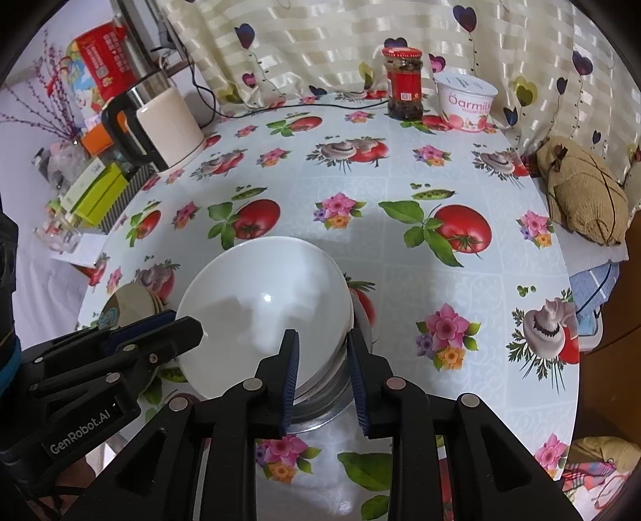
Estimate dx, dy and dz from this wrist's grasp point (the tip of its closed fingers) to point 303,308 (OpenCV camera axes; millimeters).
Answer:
(-12, -13, 32)

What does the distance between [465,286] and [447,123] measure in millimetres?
318

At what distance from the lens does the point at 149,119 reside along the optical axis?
33.1cm

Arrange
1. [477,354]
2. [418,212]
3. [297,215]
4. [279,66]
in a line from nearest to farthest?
[477,354]
[418,212]
[297,215]
[279,66]

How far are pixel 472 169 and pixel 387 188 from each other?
133 mm

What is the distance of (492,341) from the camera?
0.167 meters

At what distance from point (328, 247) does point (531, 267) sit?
221 millimetres

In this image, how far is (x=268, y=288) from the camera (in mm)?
171

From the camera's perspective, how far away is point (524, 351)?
15.3cm

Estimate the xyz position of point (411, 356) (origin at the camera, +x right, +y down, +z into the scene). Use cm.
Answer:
(7.4, 6.7, 18.1)

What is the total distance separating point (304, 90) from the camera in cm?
46.4

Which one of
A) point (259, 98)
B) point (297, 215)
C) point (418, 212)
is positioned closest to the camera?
point (418, 212)

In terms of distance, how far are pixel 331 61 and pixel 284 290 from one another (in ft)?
1.630

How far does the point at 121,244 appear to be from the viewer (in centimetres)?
36.9

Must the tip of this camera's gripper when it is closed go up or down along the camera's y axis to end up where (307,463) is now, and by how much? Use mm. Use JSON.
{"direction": "down", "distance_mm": 116}

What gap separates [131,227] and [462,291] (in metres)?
0.556

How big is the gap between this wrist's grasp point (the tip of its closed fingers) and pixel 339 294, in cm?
2.7

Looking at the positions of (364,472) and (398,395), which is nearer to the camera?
(398,395)

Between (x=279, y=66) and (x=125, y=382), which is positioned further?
(x=279, y=66)

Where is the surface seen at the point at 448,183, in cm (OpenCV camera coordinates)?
(16.0, -11.0, 26.2)

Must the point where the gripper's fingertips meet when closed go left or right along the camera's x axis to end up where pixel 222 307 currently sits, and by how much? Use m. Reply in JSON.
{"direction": "left", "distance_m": 0.071}

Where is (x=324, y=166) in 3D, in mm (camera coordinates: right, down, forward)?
(6, -149, 323)

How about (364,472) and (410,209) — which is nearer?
(364,472)

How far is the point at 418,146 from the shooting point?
0.311 m

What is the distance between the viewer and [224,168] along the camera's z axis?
0.387 meters

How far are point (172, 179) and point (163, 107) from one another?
163mm

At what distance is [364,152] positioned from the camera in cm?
32.2
